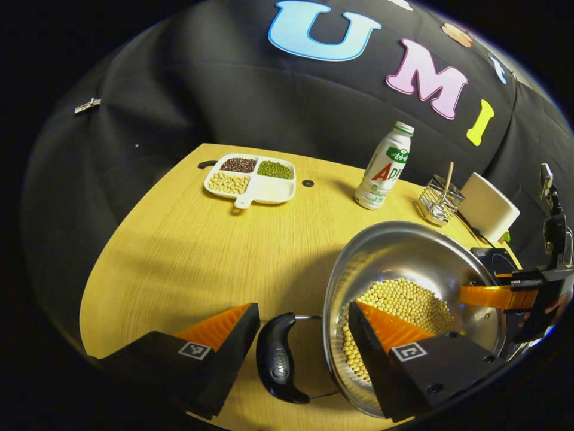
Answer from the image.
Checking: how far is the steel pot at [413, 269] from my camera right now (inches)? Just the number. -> 8.8
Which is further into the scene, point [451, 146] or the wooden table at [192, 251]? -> point [451, 146]
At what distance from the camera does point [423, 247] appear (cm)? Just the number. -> 21.2
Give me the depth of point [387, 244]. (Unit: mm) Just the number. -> 206
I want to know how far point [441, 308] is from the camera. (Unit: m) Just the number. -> 0.175
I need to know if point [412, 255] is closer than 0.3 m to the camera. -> Yep.
